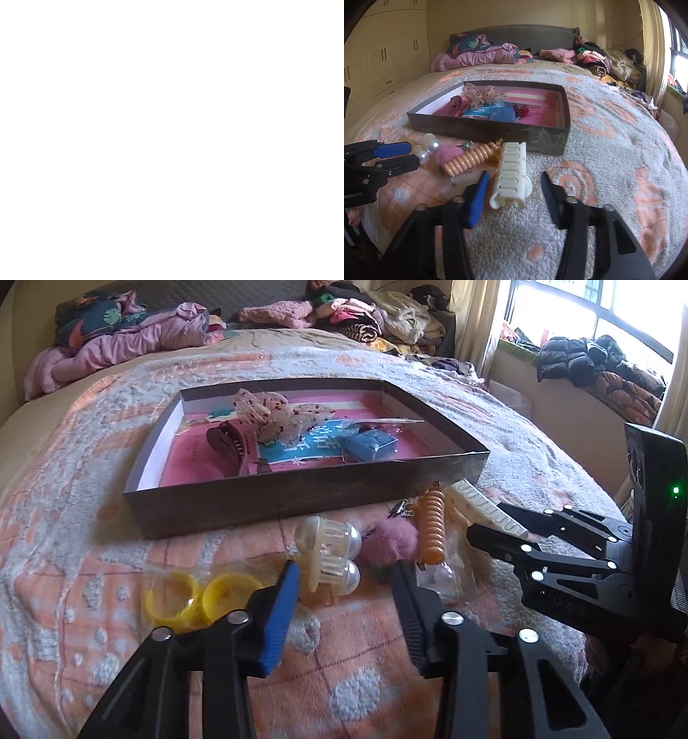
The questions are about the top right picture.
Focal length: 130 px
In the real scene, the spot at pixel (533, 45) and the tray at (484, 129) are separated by 78.3 in, point to point.
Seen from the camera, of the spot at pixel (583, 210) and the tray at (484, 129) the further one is the tray at (484, 129).
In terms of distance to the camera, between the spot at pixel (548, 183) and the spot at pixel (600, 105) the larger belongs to the spot at pixel (600, 105).
